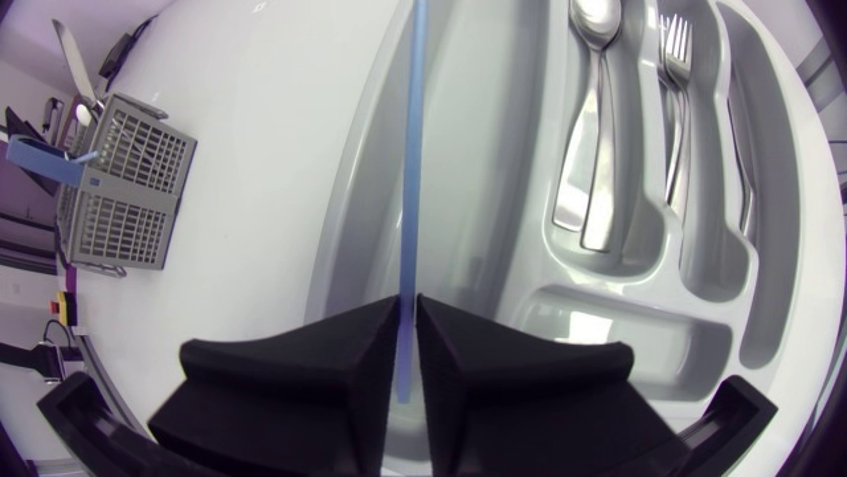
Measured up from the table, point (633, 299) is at 1.9 inches.
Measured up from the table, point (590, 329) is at 0.7 inches.
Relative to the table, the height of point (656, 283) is 1.9 inches.
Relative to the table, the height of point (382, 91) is 2.0 inches.
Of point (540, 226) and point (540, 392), point (540, 392) is higher.
